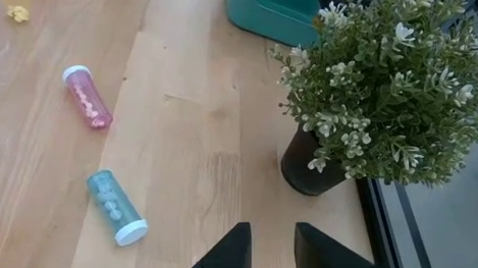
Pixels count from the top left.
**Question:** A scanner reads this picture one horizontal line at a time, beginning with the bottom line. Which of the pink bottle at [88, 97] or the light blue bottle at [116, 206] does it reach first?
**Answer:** the light blue bottle

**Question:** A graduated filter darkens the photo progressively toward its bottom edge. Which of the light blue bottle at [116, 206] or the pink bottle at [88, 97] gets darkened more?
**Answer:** the light blue bottle

